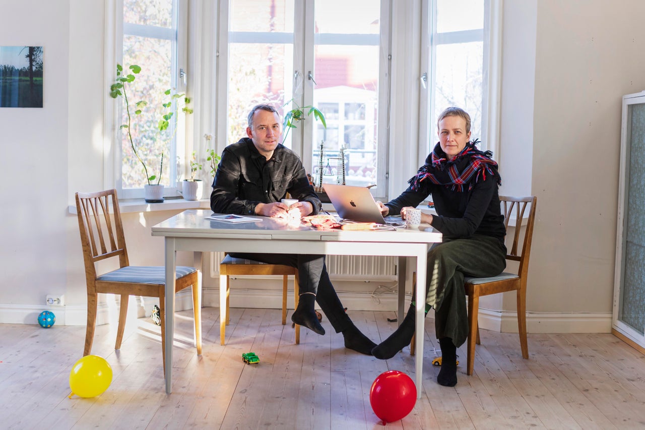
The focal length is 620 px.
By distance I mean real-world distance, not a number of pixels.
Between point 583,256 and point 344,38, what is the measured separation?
6.52ft

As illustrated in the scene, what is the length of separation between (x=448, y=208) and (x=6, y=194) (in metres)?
2.37

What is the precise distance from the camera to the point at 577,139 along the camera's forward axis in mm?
3393

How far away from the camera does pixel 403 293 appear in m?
3.26

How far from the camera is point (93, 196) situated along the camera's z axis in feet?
9.59

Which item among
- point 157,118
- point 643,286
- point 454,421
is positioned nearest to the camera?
point 454,421

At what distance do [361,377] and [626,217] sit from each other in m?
1.75

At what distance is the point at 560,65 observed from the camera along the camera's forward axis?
132 inches

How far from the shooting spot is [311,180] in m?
3.95

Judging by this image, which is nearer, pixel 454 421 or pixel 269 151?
pixel 454 421

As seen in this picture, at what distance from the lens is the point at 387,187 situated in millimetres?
4086

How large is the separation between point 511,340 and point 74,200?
8.17 ft

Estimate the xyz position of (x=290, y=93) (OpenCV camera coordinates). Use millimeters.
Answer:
(-209, -796, 4051)

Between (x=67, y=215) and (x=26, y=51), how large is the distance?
0.91 m

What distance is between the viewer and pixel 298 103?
404 centimetres

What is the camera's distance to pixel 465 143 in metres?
2.99

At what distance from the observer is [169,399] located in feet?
8.02

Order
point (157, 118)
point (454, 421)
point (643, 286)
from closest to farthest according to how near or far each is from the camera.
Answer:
point (454, 421), point (643, 286), point (157, 118)

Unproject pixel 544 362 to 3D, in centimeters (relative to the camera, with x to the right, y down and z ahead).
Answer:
(107, 71, 300)

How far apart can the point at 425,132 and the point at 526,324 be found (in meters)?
1.35

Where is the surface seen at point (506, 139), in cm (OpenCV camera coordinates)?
(104, -43, 352)

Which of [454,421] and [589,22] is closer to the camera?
[454,421]

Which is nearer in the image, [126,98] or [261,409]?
[261,409]
